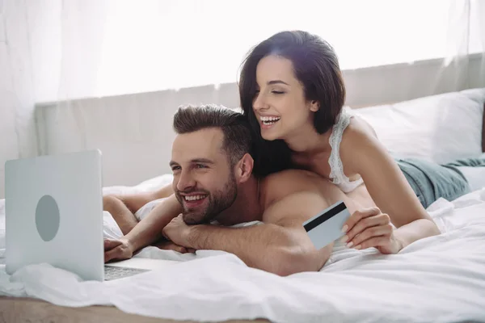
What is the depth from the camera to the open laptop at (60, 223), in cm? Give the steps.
Edge pixels: (84, 151), (84, 280)
Real span parallel to the image plane ~ 25.6 cm
Apparent span = 280 - 151 = 129 px
Focal length ~ 500 px
Distance from the camera = focal length * real span / apparent span = 500 * 25.6 / 129 = 99.2 cm
